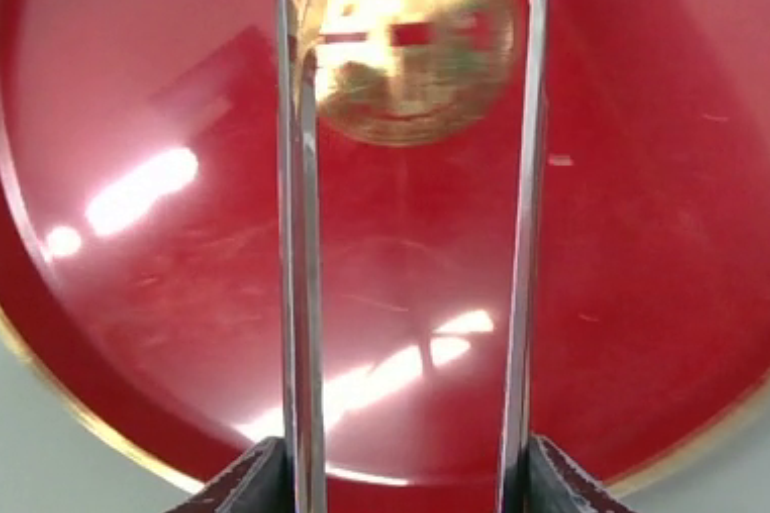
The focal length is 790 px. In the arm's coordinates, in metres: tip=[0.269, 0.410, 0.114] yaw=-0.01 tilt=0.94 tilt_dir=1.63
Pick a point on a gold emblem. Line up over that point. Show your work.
Gold emblem: pixel (411, 31)
Spot straight below the gripper: (438, 434)
Offset right in the image ≈ -0.008 m
Offset up in the image ≈ 0.125 m
Image right, in the arm's axes = (cos(yaw), sin(yaw)) = (cos(-0.01), sin(-0.01)) = (1.000, -0.010)
Image up, in the arm's axes = (-sin(yaw), cos(yaw)) = (0.010, 1.000)
Move = offset right × image right + offset up × image up = -0.008 × (1.000, -0.010) + 0.125 × (0.010, 1.000) = (-0.007, 0.125) m
New position = tip + move = (0.269, 0.410) + (-0.007, 0.125) = (0.262, 0.535) m
Distance to move = √((-0.007)² + 0.125²) = 0.125 m
Lined up before the move (within 0.02 m)? 0.125 ≥ 0.02, so no
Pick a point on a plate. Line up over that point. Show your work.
Plate: pixel (688, 162)
Spot straight below the gripper: (438, 434)
Offset right in the image ≈ 0.075 m
Offset up in the image ≈ 0.082 m
Image right, in the arm's axes = (cos(yaw), sin(yaw)) = (cos(-0.01), sin(-0.01)) = (1.000, -0.010)
Image up, in the arm's axes = (-sin(yaw), cos(yaw)) = (0.010, 1.000)
Move = offset right × image right + offset up × image up = 0.075 × (1.000, -0.010) + 0.082 × (0.010, 1.000) = (0.076, 0.081) m
New position = tip + move = (0.269, 0.410) + (0.076, 0.081) = (0.345, 0.491) m
Distance to move = √(0.076² + 0.081²) = 0.111 m
Lined up before the move (within 0.02 m)? 0.111 ≥ 0.02, so no
